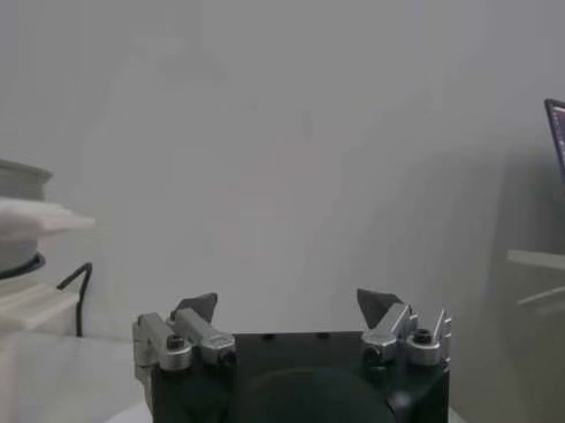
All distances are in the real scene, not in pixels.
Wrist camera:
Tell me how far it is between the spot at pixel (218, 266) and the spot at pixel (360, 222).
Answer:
around 23.3 cm
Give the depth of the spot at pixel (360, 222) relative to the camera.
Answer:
around 60.2 cm
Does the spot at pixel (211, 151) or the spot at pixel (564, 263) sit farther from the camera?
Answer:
the spot at pixel (211, 151)
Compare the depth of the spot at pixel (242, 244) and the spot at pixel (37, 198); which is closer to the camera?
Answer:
the spot at pixel (37, 198)
